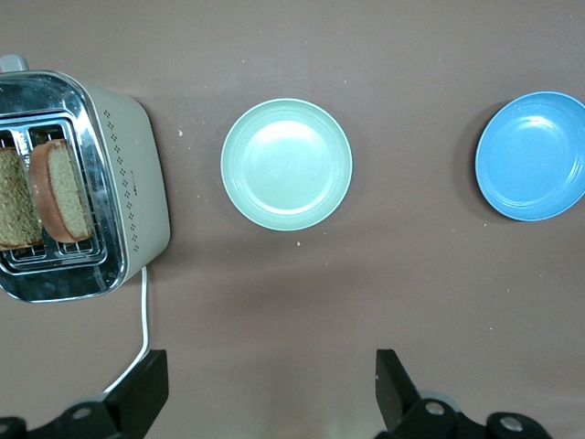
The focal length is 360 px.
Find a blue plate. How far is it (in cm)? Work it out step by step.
Location: (532, 155)
Edges: (529, 93), (529, 220)
Size in pixels = 220 - 93 = 127 px
Real size ≈ 19.7 cm
Depth = focal length × real size / size in pixels = 360 × 19.7 / 127 = 55.8 cm
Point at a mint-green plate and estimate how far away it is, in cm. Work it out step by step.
Location: (286, 164)
Edges: (220, 165), (352, 165)
Size in pixels = 352 - 220 = 132 px
Real size ≈ 19.9 cm
Depth = focal length × real size / size in pixels = 360 × 19.9 / 132 = 54.3 cm
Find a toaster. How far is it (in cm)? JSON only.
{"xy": [137, 183], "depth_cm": 44.5}
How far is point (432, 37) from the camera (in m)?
0.527
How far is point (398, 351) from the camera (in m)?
0.626
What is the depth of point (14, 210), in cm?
37.4
